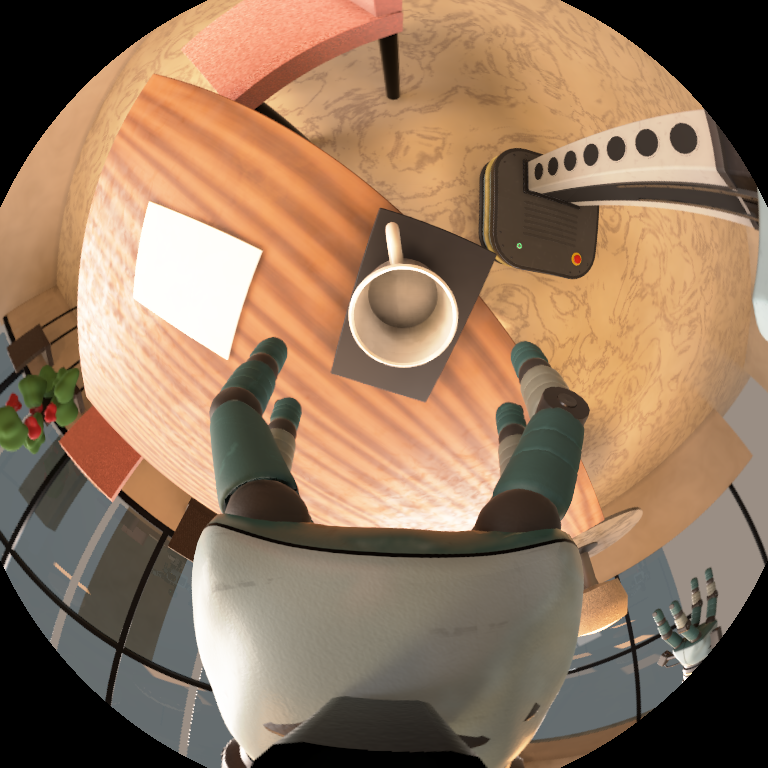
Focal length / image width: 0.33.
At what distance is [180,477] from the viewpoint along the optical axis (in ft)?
2.163

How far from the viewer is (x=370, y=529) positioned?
0.129ft

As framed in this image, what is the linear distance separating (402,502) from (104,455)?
1.545 metres

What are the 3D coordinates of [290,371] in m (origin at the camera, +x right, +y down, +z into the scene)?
(-0.150, -0.020, 0.389)

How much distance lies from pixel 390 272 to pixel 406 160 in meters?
0.870

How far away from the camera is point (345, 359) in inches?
12.92

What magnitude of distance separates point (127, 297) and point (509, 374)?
75.3cm

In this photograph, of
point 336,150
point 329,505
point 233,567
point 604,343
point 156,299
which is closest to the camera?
point 233,567

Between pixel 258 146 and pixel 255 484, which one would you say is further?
pixel 258 146

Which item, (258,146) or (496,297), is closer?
(258,146)

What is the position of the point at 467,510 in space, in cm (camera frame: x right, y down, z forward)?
(21.8, 33.1, 58.5)

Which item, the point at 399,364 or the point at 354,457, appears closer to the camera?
the point at 399,364

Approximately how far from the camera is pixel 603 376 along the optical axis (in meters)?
1.139

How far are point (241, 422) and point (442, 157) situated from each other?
44.08 inches

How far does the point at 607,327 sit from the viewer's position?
981mm

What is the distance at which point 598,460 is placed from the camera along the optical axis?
1546 mm

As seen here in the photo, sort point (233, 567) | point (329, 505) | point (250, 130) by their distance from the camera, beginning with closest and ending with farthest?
point (233, 567)
point (250, 130)
point (329, 505)

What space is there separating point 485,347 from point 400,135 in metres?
0.962

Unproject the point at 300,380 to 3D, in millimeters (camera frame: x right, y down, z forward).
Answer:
(-135, -6, 397)

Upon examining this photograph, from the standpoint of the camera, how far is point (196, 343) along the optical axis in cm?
36.9

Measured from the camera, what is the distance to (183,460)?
0.589 m

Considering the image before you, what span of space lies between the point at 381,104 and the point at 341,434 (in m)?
1.201

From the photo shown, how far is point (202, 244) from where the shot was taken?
0.271 m
